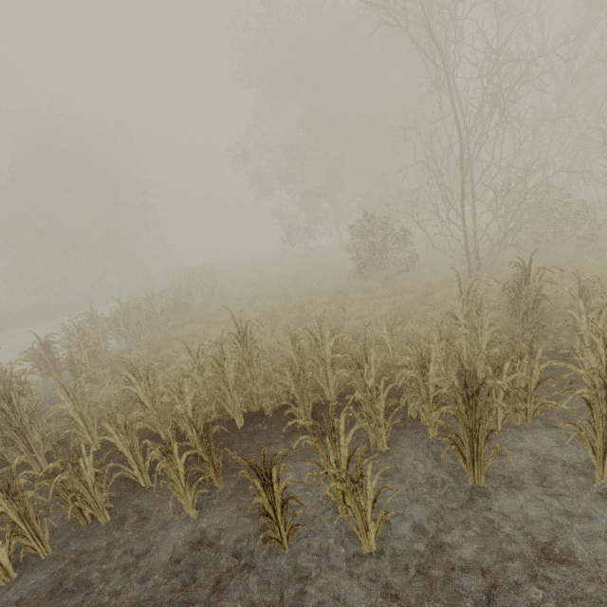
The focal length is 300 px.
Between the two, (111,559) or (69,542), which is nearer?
(111,559)

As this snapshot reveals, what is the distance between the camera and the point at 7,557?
12.2 feet

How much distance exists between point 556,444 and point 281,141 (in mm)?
28713

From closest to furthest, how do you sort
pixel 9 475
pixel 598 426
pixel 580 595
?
pixel 580 595
pixel 598 426
pixel 9 475

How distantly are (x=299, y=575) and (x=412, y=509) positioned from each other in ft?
4.70

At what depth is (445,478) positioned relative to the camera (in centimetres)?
384

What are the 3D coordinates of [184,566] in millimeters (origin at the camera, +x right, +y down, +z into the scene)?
(-1353, 2991, 3449)

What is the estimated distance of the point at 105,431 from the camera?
252 inches

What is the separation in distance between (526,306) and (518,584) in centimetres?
501

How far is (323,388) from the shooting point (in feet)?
19.1

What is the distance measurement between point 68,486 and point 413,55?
25705 mm

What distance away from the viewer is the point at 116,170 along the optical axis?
101 feet

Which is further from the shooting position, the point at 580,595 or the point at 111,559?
the point at 111,559

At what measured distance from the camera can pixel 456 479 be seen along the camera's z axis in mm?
3799

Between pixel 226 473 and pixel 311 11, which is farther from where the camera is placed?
pixel 311 11

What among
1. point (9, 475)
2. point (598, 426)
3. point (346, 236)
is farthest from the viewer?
point (346, 236)

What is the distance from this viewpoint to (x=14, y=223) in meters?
23.0

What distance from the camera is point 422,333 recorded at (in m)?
7.07

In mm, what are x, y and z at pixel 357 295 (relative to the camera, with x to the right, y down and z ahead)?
(1859, -280, 10531)

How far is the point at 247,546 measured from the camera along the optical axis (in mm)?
3521

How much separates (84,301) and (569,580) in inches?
1210

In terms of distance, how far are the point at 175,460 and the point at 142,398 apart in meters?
2.18
